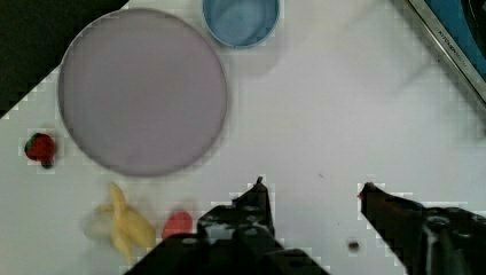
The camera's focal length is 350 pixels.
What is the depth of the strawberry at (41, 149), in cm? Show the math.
Actual size: about 4.3 cm
Opposite edges: (35, 161), (50, 135)
Size in the image = sqrt((50 - 35)^2 + (161 - 135)^2) = 30 px
Depth = focal length * actual size / size in the image = 350 * 4.3 / 30 = 50.2 cm
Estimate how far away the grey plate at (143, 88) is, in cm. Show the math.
Actual size: about 23.8 cm
Opposite edges: (57, 92), (227, 92)
Size in the image = 227 - 57 = 170 px
Depth = focal length * actual size / size in the image = 350 * 23.8 / 170 = 49.0 cm
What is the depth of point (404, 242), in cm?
13.8
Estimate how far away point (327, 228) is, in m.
0.52
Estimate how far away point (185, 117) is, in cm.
53.1
